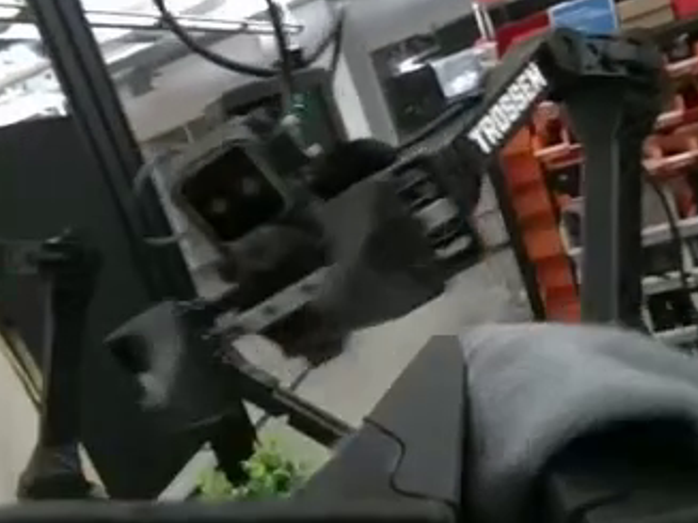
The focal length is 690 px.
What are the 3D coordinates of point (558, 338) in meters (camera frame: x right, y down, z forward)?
(0.028, 0.010, 0.091)

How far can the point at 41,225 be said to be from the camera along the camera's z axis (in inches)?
117.97

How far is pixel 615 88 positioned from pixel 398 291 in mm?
358

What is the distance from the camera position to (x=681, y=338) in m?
1.968

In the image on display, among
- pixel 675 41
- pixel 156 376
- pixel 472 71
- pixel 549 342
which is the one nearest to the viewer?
pixel 549 342

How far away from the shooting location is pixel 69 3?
0.597 metres

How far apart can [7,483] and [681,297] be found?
2.380 metres

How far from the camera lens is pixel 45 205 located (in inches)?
119.72

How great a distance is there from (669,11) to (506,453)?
216.0cm

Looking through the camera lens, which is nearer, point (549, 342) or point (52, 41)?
point (549, 342)

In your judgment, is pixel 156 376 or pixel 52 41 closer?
pixel 156 376

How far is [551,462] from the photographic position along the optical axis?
0.212 ft

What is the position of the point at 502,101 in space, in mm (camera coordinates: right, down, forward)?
(112, -116, 487)

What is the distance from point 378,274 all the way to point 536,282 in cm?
251.2

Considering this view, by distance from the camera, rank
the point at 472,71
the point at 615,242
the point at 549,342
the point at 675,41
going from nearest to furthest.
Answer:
1. the point at 549,342
2. the point at 615,242
3. the point at 675,41
4. the point at 472,71

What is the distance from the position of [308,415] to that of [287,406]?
0.022 metres

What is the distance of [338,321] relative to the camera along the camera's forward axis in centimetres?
30.6

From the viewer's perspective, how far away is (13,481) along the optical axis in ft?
8.439

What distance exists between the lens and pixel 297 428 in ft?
2.097

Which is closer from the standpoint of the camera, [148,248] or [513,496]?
[513,496]

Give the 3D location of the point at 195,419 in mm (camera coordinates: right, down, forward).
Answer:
(-68, 71, 316)

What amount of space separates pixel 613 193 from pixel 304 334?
0.347 meters

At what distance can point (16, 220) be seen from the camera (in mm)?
2863
